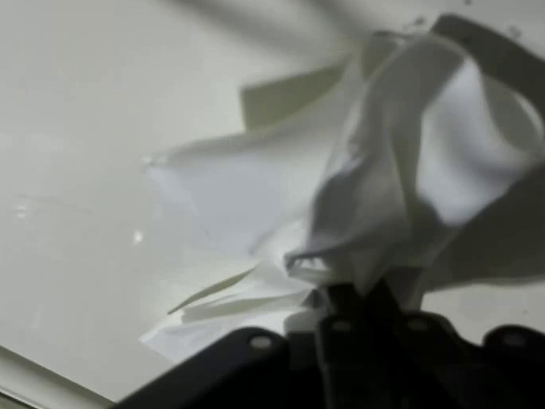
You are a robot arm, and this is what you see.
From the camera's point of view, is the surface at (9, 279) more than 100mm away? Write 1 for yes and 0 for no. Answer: 1
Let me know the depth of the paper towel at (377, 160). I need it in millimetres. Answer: approximately 132mm
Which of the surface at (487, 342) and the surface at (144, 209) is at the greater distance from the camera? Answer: the surface at (144, 209)
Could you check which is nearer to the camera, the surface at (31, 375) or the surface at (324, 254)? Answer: the surface at (324, 254)
